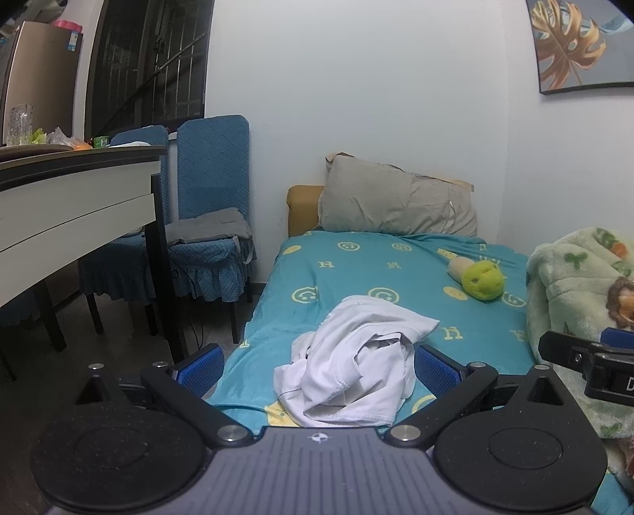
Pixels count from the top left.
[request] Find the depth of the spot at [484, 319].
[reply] Maybe 60.8 centimetres.
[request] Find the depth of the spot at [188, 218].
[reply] Maybe 129.6 centimetres.
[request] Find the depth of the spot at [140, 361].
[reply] Maybe 99.5 centimetres.
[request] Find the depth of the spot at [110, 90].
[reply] Maybe 116.7 centimetres.
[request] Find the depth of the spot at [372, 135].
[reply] Maybe 123.0 centimetres.
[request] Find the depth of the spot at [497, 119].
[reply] Maybe 115.6 centimetres.
